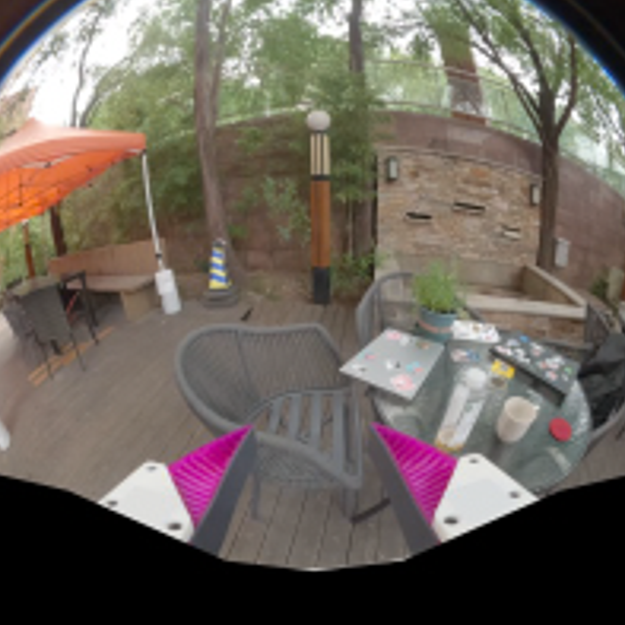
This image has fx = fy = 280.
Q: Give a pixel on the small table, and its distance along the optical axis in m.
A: <429, 404>, 0.66 metres
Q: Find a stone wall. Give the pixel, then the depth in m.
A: <461, 214>, 3.14 metres
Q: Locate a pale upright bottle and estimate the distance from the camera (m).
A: <467, 404>, 0.48 metres
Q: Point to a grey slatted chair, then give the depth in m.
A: <277, 385>, 1.13 metres
